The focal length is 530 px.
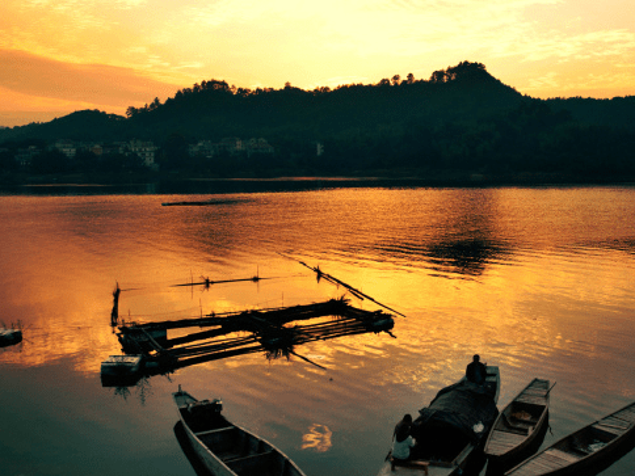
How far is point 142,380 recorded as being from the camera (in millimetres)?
27688

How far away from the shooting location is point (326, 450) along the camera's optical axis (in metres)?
19.5

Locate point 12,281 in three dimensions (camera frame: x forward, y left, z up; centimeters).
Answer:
(5272, 2848, -407)

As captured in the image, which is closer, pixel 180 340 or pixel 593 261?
pixel 180 340

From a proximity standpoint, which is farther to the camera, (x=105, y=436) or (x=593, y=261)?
(x=593, y=261)

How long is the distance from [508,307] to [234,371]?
21.1 metres

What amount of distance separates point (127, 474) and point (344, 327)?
17.7 m

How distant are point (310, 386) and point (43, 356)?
1618 cm

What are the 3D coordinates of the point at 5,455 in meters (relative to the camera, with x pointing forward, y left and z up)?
(20.70, 11.39, -8.01)

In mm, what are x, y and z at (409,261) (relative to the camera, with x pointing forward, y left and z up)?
(57904, -10177, -2603)

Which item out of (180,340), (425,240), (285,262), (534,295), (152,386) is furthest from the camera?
(425,240)

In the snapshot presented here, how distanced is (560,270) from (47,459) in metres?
45.9

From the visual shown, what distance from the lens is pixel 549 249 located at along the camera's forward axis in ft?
208

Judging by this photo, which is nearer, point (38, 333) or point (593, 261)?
point (38, 333)

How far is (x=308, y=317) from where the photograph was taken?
36662 millimetres

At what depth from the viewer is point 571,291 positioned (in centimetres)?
4260

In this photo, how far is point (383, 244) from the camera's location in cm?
7058

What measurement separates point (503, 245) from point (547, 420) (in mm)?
49788

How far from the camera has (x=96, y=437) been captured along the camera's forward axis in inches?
861

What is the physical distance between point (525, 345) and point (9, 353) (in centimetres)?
2959

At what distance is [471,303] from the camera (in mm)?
39820

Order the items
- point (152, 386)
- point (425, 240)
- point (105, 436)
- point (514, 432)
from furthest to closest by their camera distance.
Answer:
point (425, 240), point (152, 386), point (105, 436), point (514, 432)

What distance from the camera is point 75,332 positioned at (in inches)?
1419
